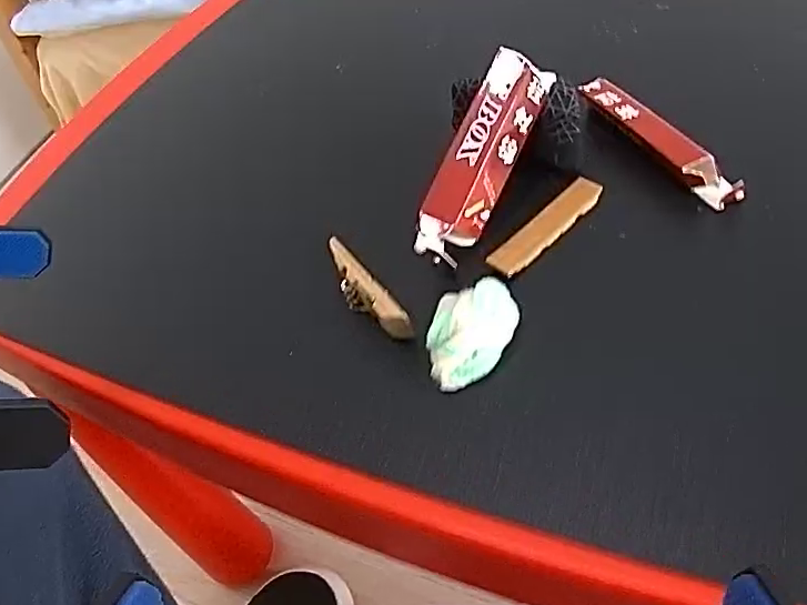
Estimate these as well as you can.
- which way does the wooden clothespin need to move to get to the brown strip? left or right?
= right
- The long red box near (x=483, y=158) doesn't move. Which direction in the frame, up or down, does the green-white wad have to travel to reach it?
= up
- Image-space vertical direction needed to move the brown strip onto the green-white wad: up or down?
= down
